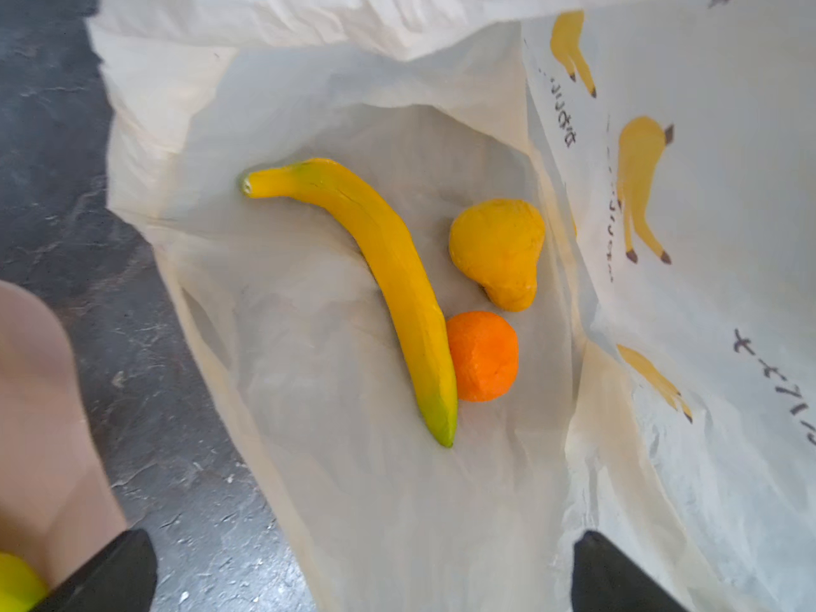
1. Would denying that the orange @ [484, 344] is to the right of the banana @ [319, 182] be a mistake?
yes
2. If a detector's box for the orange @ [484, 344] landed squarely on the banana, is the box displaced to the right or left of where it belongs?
left
